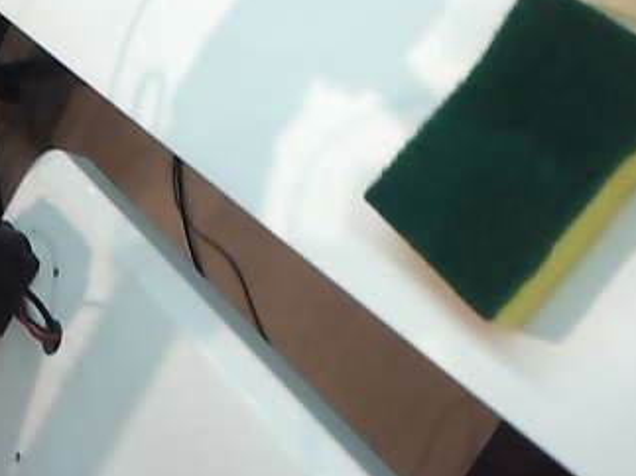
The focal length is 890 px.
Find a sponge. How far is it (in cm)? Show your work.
Location: (570, 109)
Edge pixels: (429, 260), (632, 36)
Size in pixels = √((632 - 429)² + (260 - 36)²) = 302 px
Actual size ≈ 9.8 cm
Distance from the camera = focal length · actual size / size in pixels = 890 · 9.8 / 302 = 28.9 cm
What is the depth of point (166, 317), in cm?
45.0
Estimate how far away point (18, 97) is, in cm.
212.4
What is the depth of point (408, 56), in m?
0.377
